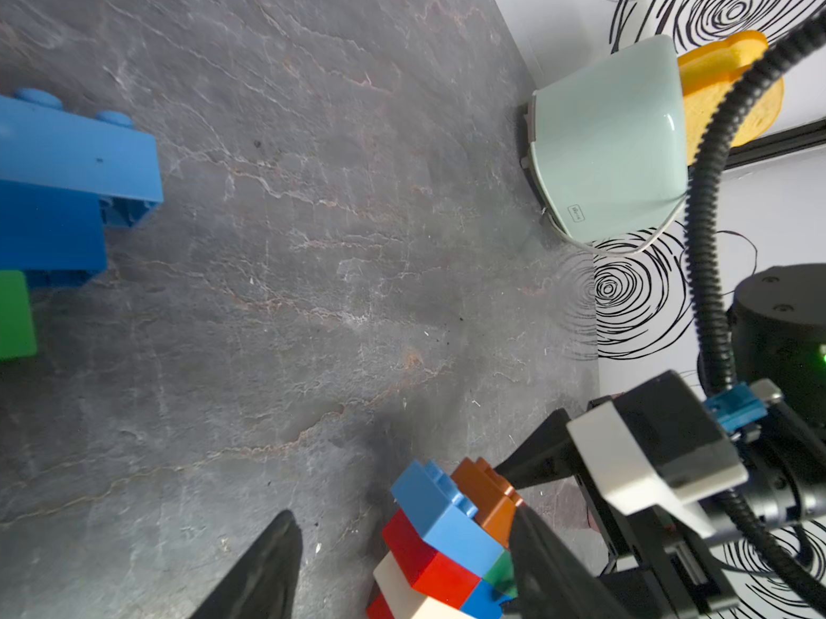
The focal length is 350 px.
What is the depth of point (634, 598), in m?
0.163
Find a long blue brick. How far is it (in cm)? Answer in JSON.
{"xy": [28, 213], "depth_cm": 8.4}
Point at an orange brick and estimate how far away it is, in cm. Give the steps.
Location: (479, 482)
Edge pixels: (478, 510), (507, 481)
Apparent span = √((507 - 478)² + (510 - 481)²) = 41 px
Actual span ≈ 2.1 cm
Distance = focal length · actual span / apparent span = 350 · 2.1 / 41 = 17.9 cm
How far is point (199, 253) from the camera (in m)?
0.143
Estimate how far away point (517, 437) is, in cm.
37.8
